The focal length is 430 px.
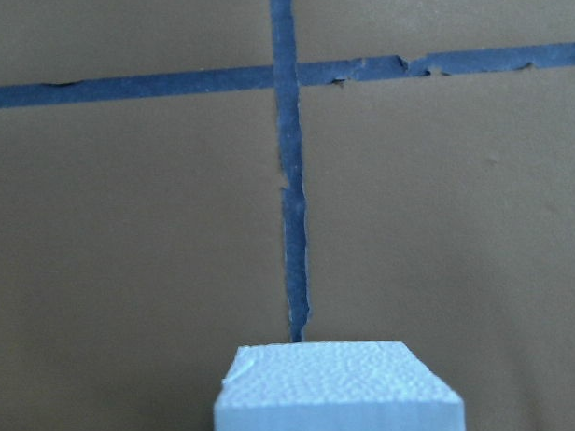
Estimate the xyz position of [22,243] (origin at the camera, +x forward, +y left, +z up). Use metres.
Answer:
(0.178, 0.109, -0.011)

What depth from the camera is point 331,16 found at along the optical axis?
180 millimetres

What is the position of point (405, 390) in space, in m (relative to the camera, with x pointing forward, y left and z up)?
(0.106, -0.029, -0.043)

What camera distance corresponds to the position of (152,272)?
0.174 meters

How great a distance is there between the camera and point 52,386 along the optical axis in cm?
17.2

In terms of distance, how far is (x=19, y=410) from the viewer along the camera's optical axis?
0.565ft

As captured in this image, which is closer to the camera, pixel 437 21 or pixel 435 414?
pixel 435 414

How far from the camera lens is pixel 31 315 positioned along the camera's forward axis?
0.175m

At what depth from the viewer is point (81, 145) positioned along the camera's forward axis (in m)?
0.181

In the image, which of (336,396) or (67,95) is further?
(67,95)

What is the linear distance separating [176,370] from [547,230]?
0.509 ft

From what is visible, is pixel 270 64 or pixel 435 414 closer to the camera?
pixel 435 414

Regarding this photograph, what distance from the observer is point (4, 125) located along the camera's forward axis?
0.183 meters

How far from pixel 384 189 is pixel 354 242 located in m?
0.024

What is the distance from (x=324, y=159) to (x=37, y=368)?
14.3cm

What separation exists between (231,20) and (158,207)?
0.279ft

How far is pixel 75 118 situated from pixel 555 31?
20.3 centimetres

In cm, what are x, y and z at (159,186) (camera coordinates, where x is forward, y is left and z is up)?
(17.7, 5.3, 1.2)

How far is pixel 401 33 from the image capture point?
0.585 ft

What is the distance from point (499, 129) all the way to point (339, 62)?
70mm

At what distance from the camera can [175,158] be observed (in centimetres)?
17.8
